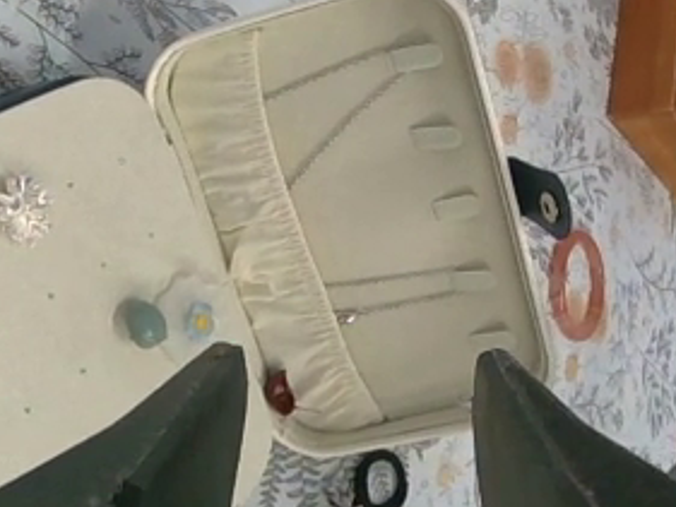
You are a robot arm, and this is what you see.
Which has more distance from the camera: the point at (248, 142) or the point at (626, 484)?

point at (248, 142)

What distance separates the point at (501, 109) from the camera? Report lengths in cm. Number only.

55.5

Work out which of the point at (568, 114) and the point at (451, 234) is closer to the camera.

point at (451, 234)

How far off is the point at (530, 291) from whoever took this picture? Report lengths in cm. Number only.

31.3

